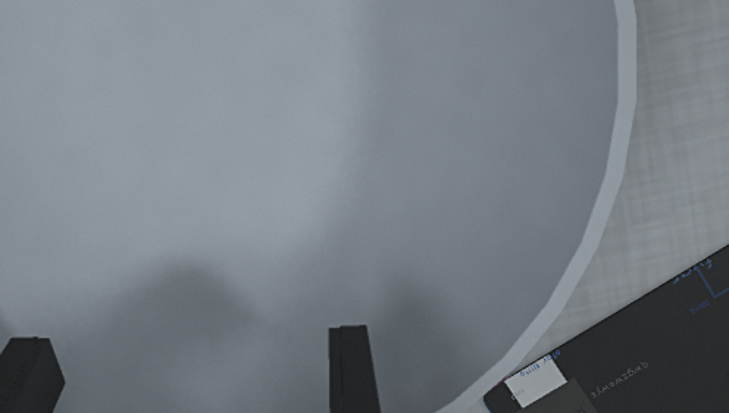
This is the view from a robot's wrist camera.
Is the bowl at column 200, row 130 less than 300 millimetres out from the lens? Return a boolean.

true

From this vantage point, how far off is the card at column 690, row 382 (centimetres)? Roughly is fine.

16 centimetres or so.

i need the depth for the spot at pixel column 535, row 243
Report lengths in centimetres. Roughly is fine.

Looks like 12 centimetres.

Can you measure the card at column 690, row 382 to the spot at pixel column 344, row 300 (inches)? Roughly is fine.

Looks like 3 inches.

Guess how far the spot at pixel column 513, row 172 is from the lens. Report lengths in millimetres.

Depth: 126 millimetres.

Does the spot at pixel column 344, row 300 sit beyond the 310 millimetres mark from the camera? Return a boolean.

false

